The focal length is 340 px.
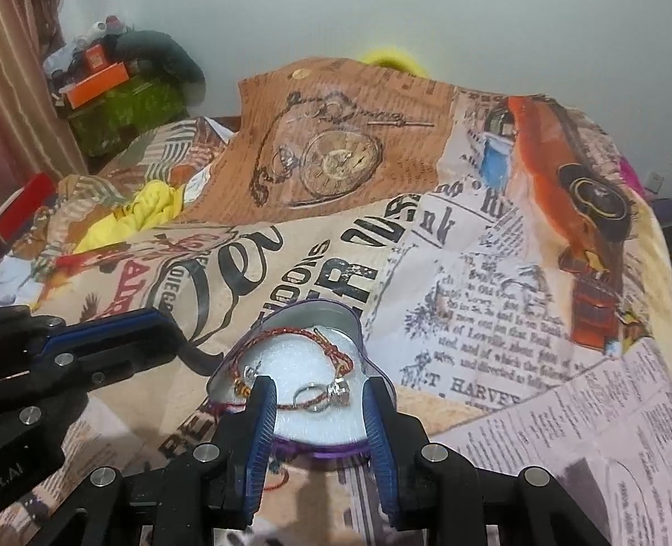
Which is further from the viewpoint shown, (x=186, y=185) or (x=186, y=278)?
(x=186, y=185)

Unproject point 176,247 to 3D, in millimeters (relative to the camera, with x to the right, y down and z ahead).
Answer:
(-186, -33, 375)

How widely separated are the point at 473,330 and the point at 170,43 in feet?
5.309

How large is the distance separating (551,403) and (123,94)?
165.4cm

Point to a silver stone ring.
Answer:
(326,394)

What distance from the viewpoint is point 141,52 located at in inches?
42.84

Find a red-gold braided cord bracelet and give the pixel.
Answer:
[294, 333]

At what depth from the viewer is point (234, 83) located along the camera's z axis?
138.6cm

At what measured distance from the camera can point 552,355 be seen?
202 mm

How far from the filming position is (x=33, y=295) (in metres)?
0.514

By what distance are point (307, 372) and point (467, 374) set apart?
0.101m

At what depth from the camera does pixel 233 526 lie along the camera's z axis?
0.059 meters

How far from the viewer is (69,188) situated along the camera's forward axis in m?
0.769

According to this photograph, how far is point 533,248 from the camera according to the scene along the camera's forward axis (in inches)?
12.71

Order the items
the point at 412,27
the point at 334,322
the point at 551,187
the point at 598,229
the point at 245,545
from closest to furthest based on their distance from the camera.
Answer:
the point at 245,545, the point at 334,322, the point at 598,229, the point at 551,187, the point at 412,27

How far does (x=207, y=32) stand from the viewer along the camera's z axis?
1.198m

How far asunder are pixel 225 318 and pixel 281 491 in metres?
0.146

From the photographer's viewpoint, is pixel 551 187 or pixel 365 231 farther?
pixel 551 187

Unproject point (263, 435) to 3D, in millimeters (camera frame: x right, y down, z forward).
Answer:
(-20, 44, 86)
